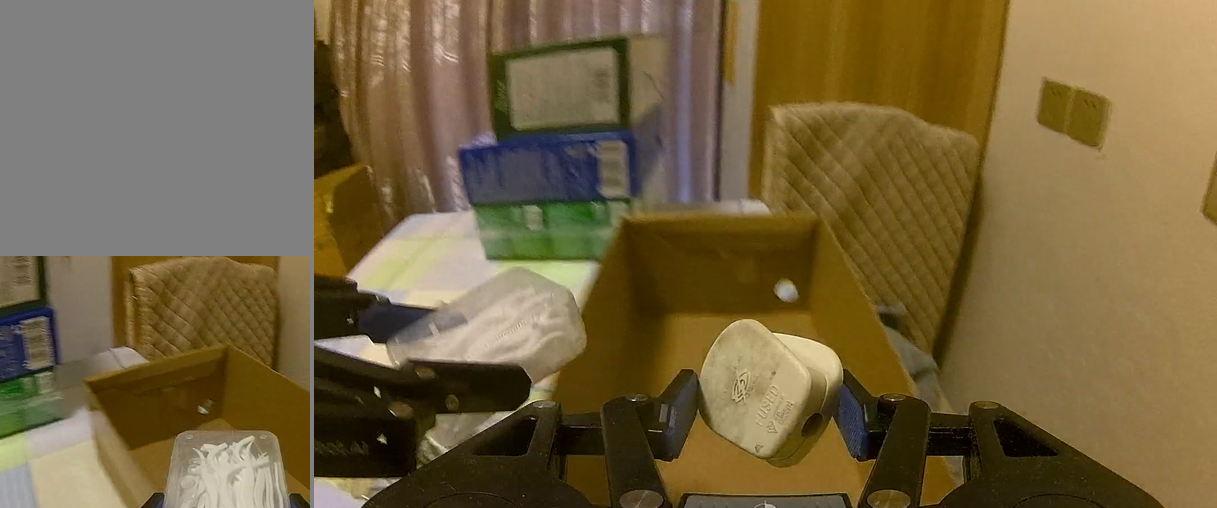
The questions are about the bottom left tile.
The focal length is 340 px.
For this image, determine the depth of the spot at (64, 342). 52 in
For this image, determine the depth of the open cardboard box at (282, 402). 16 in
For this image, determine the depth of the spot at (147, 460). 18 in
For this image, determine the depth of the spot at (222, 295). 31 in
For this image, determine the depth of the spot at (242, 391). 19 in
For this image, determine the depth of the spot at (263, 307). 34 in
